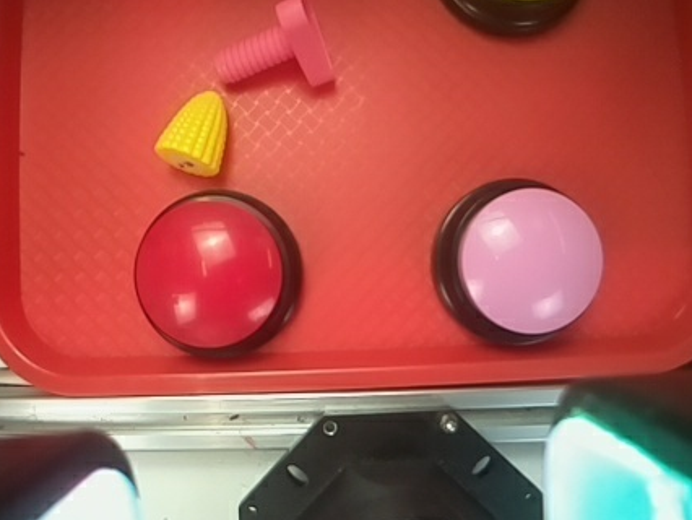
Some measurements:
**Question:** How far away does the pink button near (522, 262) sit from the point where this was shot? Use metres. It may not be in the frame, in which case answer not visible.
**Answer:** 0.260 metres.

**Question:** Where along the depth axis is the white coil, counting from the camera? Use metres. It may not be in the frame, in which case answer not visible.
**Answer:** not visible

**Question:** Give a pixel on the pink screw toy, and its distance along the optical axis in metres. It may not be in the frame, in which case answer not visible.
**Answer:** (281, 46), 0.274 metres

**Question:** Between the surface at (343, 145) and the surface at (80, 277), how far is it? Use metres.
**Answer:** 0.159 metres.

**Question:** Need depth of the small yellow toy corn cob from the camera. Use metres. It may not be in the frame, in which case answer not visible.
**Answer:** 0.268 metres.

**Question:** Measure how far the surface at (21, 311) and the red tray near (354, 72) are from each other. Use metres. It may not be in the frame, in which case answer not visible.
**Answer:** 0.223 metres.

